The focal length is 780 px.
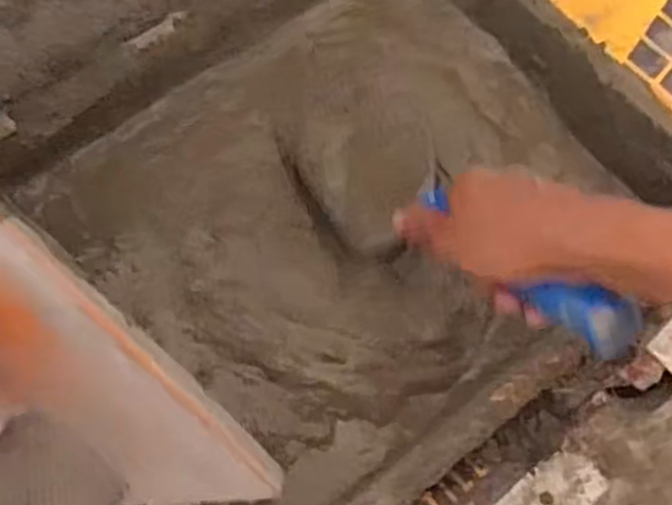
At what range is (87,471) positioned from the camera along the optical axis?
11.45 inches

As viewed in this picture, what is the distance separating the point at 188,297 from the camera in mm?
559

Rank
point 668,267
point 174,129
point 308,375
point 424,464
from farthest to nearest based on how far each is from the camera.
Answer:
point 174,129 → point 308,375 → point 424,464 → point 668,267

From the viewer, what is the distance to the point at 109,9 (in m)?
0.621

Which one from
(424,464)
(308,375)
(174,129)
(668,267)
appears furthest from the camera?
(174,129)

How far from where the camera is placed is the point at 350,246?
23.17 inches

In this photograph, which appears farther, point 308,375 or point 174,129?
point 174,129

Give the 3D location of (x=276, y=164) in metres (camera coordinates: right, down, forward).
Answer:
(-0.047, -0.068, 0.609)

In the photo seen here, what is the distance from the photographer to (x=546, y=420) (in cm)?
60.5

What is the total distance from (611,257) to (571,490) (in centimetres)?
27.5

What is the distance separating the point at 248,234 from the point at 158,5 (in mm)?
223

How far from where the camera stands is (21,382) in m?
0.274

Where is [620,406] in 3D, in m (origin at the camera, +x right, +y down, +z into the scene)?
(0.221, 0.121, 0.626)

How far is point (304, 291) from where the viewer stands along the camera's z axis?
56.9 cm

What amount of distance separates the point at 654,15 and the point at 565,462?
1.462 ft

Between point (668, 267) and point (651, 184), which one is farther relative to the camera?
point (651, 184)

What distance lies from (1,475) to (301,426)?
313 millimetres

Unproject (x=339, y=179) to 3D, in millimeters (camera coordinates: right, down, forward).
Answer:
(1, -56, 601)

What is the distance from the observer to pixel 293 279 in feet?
1.880

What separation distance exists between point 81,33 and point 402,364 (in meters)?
0.359

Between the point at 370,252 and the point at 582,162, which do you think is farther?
the point at 582,162

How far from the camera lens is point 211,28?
608 millimetres

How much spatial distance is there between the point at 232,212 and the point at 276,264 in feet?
0.175
